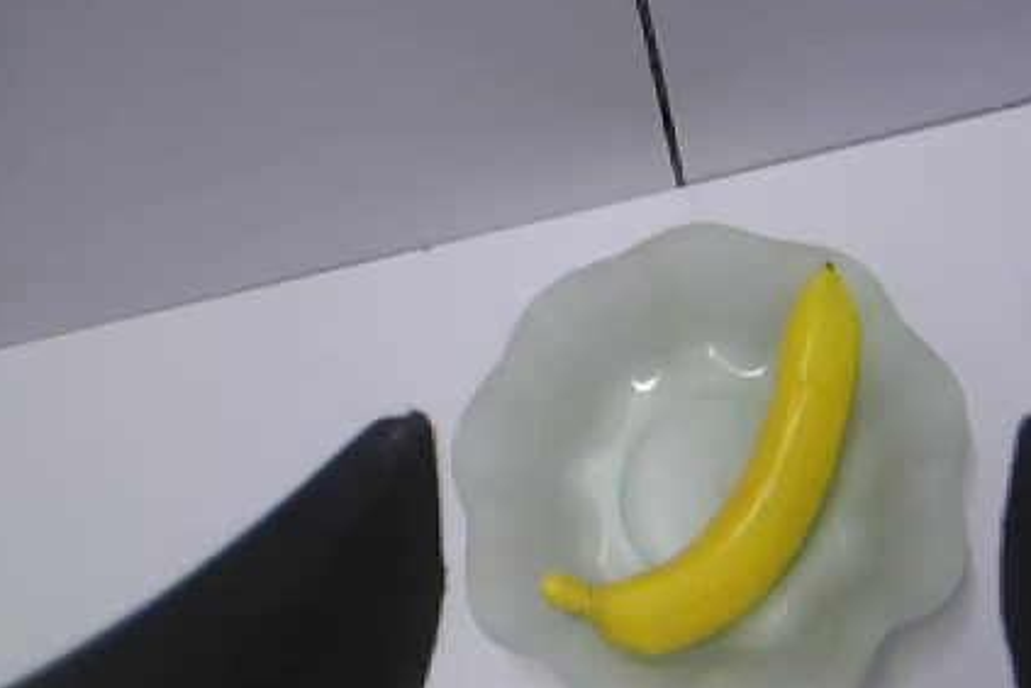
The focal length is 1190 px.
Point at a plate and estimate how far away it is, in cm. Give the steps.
Pixel: (898, 555)
Edge pixels: (550, 672), (882, 285)
Size in pixels = sqrt((882 - 550)^2 + (672 - 285)^2) = 510 px
True size: about 21.4 cm
Distance from the camera = focal length * true size / size in pixels = 1190 * 21.4 / 510 = 49.9 cm
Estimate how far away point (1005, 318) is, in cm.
57.9
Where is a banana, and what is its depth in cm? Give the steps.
Pixel: (751, 494)
Edge pixels: (606, 642), (859, 357)
Size in pixels = sqrt((859 - 606)^2 + (642 - 357)^2) = 381 px
True size: about 15.9 cm
Distance from the camera = focal length * true size / size in pixels = 1190 * 15.9 / 381 = 49.7 cm
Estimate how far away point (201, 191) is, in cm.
55.4
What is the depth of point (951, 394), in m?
0.513
